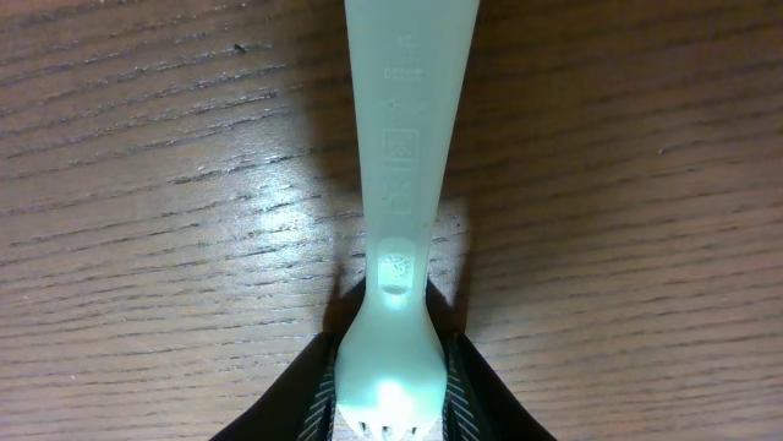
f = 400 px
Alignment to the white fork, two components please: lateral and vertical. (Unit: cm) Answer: right 0.3, then up 7.1
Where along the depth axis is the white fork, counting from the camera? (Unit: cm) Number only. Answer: 5.7
